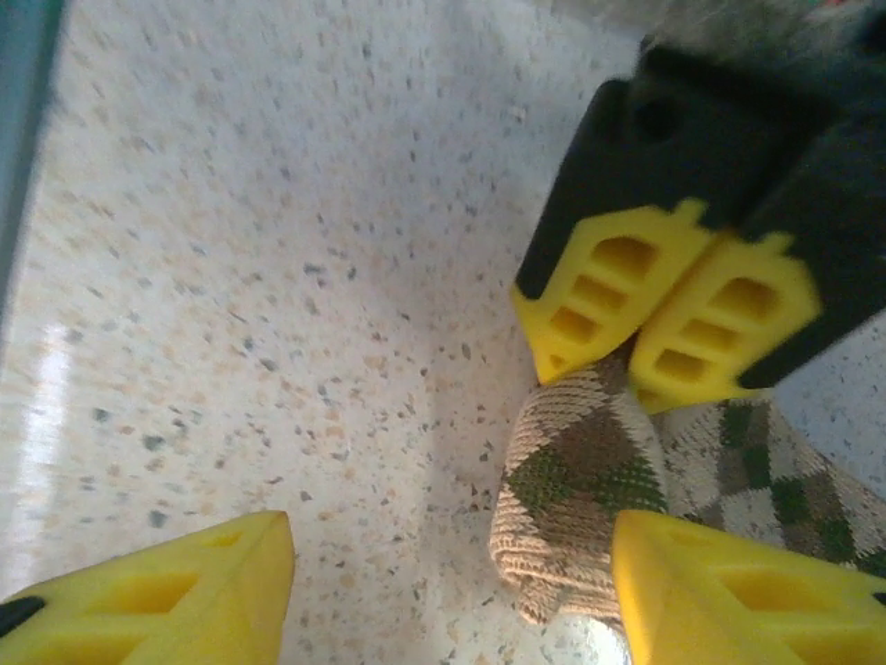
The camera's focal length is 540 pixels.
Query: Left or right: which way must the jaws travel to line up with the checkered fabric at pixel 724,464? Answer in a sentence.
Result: Horizontally, the checkered fabric at pixel 724,464 is offset from the gripper to the right.
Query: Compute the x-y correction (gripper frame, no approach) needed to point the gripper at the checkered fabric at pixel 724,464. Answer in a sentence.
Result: The in-plane displacement from the gripper axis to the checkered fabric at pixel 724,464 amounts to 7.4 cm right and 2.3 cm down.
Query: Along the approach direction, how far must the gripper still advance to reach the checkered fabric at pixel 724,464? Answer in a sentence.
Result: Along the gripper's pointing direction, the checkered fabric at pixel 724,464 lies ahead of the fingertips by 4.8 cm.
